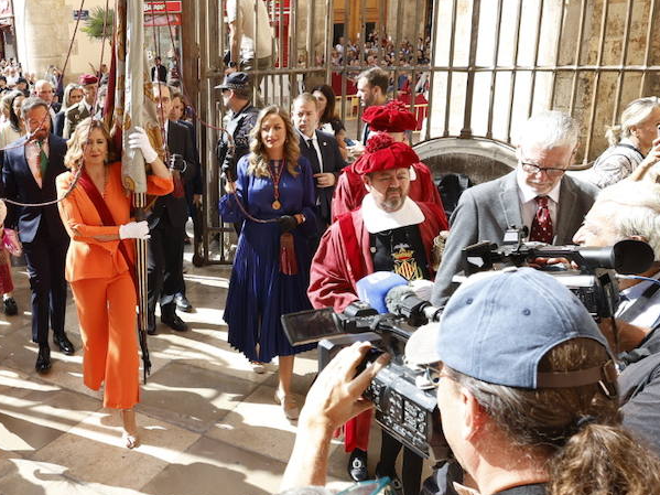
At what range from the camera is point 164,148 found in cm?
423

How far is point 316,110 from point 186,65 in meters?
1.55

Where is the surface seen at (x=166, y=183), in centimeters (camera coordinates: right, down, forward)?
(-97, -38, 387)

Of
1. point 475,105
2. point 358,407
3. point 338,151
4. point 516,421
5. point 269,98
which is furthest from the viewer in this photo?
point 475,105

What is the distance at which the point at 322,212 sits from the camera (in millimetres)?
4741

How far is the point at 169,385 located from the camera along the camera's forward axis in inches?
177

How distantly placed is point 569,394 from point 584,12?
16.9 feet

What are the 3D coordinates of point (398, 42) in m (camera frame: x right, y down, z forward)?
(0.54, -1.81, 6.22)

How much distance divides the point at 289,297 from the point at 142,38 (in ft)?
6.07

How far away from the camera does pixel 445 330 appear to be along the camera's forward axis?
4.81ft

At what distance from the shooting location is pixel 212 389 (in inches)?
176

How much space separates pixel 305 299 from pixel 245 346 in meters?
0.51

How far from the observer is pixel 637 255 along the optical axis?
2.09 m

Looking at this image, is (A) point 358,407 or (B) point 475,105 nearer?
(A) point 358,407

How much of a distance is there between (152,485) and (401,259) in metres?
1.75

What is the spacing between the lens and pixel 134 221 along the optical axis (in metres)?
3.79

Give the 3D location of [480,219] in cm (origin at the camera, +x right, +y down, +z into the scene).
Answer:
(67, -13, 347)

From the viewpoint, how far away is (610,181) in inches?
163

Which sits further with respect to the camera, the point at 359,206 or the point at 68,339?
the point at 68,339

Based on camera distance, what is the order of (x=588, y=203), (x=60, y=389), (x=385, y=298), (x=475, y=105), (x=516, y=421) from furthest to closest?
1. (x=475, y=105)
2. (x=60, y=389)
3. (x=588, y=203)
4. (x=385, y=298)
5. (x=516, y=421)

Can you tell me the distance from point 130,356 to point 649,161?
285 cm

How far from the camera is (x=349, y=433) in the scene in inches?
145

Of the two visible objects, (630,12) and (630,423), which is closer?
(630,423)
